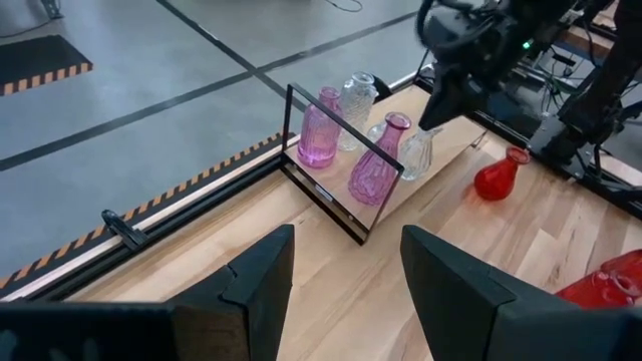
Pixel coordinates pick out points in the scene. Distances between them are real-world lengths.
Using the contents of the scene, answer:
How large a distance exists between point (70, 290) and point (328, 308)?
318 mm

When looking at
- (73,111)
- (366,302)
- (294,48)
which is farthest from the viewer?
(294,48)

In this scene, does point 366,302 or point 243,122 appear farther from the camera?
point 243,122

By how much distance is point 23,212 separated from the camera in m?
1.32

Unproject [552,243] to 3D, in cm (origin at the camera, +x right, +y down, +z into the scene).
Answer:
(41.3, 10.8, 58.0)

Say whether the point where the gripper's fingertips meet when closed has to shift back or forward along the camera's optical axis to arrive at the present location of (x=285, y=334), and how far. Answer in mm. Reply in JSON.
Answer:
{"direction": "forward", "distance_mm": 296}

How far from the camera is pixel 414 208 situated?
1.900 feet

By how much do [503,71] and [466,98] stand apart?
0.04m

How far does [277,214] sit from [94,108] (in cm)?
178.4

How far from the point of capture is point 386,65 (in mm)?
2697

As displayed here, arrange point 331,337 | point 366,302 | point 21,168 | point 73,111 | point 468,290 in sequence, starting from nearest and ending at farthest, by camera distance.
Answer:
point 468,290 → point 331,337 → point 366,302 → point 21,168 → point 73,111

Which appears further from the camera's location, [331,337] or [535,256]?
[535,256]

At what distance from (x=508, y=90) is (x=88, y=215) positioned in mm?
1594

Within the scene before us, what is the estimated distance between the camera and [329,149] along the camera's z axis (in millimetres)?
517

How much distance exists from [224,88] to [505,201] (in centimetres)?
188.1

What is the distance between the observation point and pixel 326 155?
0.52 metres

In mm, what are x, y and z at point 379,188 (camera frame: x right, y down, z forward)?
(82, 7, 469)

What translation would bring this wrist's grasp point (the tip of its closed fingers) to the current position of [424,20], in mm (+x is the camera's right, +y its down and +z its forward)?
(104, -201, 251)

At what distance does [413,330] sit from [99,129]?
1.86 metres

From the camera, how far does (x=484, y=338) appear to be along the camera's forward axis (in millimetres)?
63

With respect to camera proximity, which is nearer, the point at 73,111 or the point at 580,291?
the point at 580,291

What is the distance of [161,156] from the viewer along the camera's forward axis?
5.370 feet

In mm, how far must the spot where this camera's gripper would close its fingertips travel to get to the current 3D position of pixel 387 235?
438

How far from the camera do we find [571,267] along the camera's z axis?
1.809ft

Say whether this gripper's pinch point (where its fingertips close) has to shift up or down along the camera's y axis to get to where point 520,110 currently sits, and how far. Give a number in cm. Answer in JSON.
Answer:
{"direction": "up", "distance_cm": 8.6}

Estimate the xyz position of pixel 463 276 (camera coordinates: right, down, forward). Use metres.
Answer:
(0.030, 0.020, 0.070)

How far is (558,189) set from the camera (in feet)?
2.23
